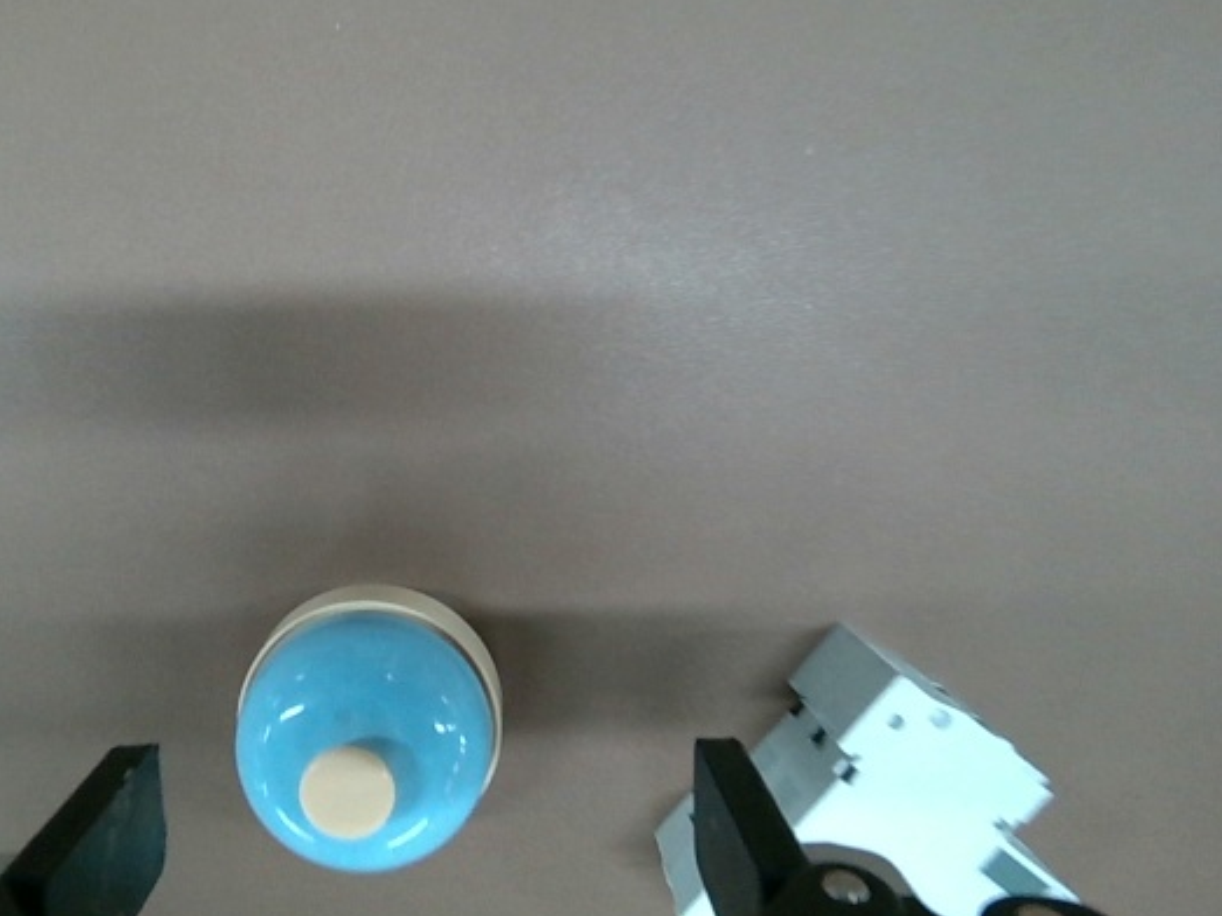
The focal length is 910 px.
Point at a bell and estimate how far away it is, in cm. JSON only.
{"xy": [370, 725], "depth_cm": 19.1}
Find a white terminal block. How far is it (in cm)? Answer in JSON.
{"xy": [879, 788], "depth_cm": 19.0}
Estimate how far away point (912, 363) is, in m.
0.214
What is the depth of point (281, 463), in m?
0.219
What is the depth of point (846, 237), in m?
0.211
